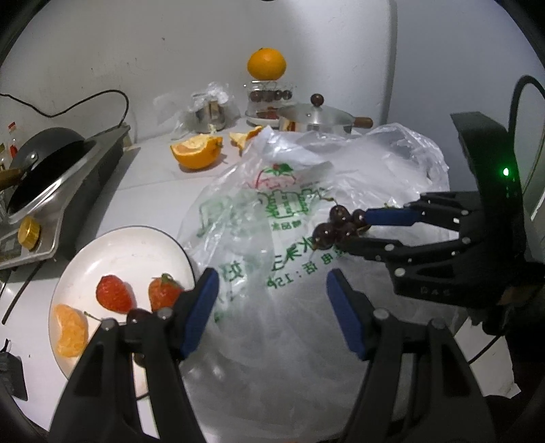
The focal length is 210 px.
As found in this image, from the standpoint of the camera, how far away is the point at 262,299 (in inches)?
6.95

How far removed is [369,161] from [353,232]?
95mm

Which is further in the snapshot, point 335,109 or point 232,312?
point 335,109

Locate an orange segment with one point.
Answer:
[70, 330]

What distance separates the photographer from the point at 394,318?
2.67 inches

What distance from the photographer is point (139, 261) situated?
191 millimetres

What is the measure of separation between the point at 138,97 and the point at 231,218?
1.702 feet

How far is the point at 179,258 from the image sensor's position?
17.4 cm

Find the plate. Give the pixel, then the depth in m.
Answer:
[135, 244], 0.196 m

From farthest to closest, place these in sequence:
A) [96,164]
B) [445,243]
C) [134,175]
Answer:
[134,175]
[96,164]
[445,243]

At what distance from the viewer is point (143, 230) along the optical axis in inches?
7.58

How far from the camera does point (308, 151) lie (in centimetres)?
22.4

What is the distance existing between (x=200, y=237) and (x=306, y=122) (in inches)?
11.15

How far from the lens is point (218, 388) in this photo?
114 mm

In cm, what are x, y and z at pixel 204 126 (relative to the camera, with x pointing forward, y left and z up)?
(48.3, 17.3, 24.2)

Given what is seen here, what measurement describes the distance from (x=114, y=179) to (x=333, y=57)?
0.754 metres

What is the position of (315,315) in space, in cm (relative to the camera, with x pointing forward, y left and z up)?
(16.4, -3.9, -8.3)

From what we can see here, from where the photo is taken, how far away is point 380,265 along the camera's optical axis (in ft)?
0.656
